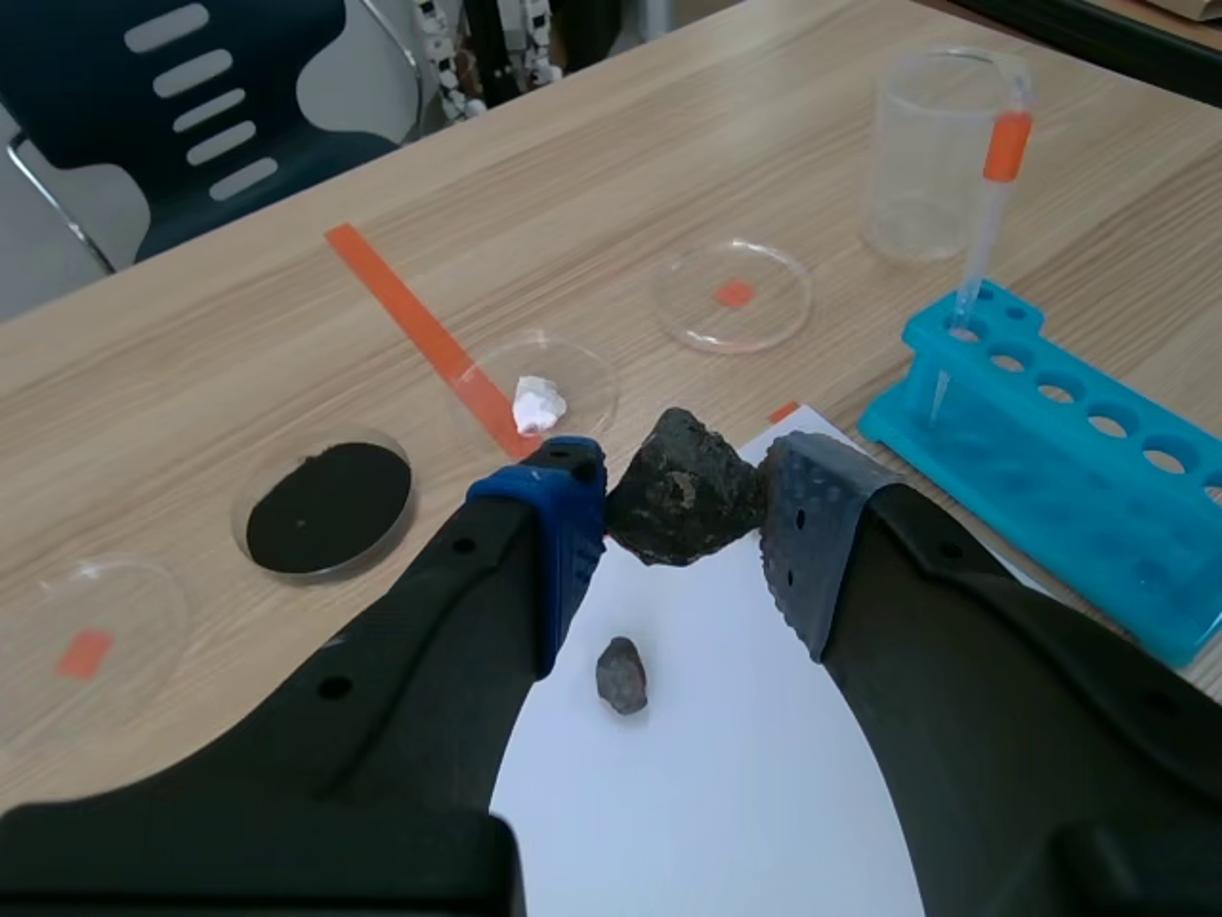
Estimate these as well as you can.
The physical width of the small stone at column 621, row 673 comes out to 0.8in.
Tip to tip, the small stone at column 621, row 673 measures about 1.2in.
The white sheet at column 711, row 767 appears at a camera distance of 11.1in.
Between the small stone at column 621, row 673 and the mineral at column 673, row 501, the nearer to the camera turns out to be the mineral.
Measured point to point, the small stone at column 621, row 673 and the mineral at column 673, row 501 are 6.5in apart.
